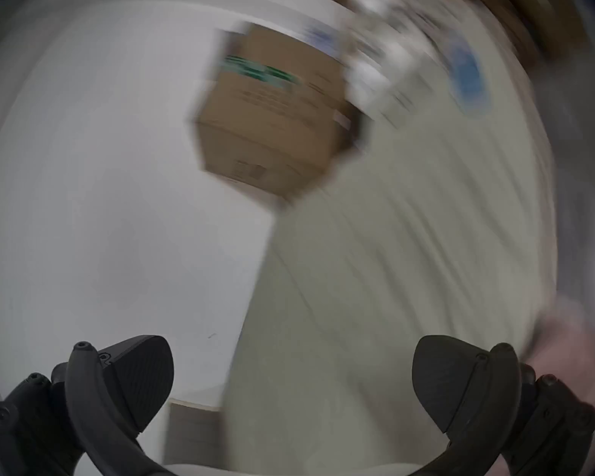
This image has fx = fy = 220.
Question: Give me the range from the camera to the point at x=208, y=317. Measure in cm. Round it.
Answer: 115 centimetres.

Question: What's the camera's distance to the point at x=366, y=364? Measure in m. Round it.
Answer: 0.34 metres.

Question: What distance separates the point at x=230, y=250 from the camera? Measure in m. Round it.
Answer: 1.19 metres.

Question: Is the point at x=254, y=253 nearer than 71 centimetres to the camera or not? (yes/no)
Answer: No.

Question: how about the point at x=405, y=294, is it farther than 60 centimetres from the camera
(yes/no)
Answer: No.

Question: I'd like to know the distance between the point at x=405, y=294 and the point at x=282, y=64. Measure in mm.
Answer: 822 millimetres.

